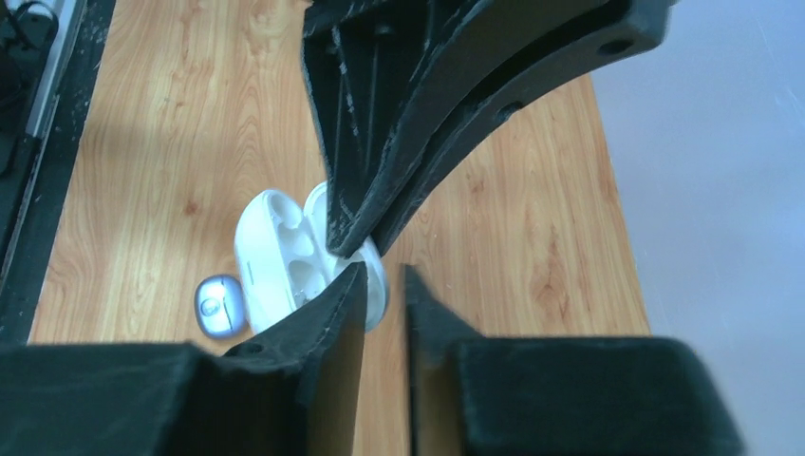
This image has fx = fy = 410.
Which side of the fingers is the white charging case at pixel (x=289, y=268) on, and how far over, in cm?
left: 3.2
